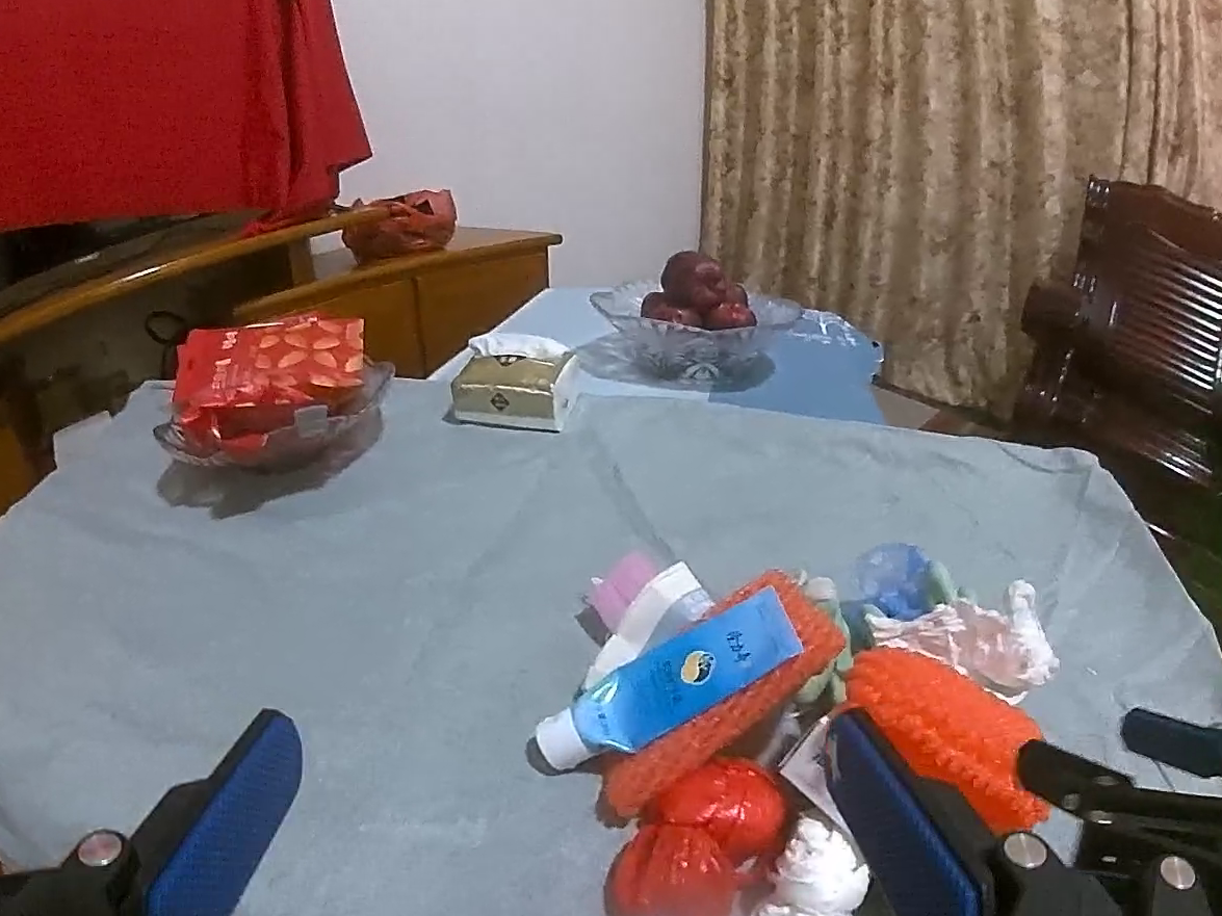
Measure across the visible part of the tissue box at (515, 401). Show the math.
True size: about 7.0 cm
Edges: (515, 356), (515, 426)
Apparent size = 426 - 356 = 70 px
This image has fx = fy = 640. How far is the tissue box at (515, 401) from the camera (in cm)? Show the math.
Depth = focal length * true size / apparent size = 640 * 7.0 / 70 = 64.0 cm
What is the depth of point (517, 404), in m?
0.611
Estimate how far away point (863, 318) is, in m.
2.067
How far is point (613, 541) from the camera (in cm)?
46.2
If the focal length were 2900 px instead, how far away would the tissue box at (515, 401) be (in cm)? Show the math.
Depth = focal length * true size / apparent size = 2900 * 7.0 / 70 = 290.0 cm
